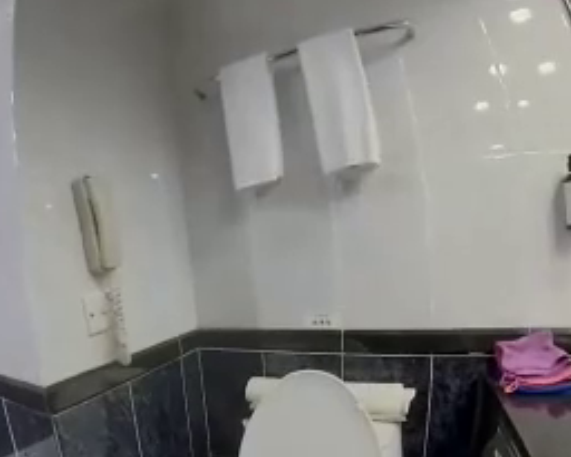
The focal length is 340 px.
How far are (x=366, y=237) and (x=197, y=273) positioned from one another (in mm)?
511

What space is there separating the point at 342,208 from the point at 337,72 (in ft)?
1.08

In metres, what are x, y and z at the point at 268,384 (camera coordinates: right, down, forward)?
(-0.032, 0.427, 0.875)

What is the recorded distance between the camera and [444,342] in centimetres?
80.5

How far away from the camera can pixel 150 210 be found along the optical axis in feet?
2.91

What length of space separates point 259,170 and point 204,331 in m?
0.52

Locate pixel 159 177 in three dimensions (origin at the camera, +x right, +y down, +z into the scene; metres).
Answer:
(-0.356, -0.160, 0.948)

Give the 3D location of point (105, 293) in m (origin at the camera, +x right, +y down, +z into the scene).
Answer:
(-0.394, 0.134, 0.667)

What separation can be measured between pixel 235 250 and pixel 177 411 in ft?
1.68

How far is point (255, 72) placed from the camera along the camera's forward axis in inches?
35.48

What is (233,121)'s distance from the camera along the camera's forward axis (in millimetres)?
912

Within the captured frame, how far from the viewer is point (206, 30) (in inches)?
41.12

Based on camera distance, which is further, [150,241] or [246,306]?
[246,306]

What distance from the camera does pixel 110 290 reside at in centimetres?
66.8

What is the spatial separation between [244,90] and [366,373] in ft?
2.66

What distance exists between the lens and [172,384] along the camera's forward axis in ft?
2.81

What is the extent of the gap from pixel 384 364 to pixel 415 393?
4.39 inches

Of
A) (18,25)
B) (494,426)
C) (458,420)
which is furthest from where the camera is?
(458,420)

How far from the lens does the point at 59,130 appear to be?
62.9 cm

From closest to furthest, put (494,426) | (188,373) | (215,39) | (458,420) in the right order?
(494,426) < (458,420) < (188,373) < (215,39)

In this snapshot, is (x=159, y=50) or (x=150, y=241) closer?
(x=150, y=241)

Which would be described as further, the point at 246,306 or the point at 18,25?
the point at 246,306

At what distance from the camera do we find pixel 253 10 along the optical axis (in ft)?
3.27
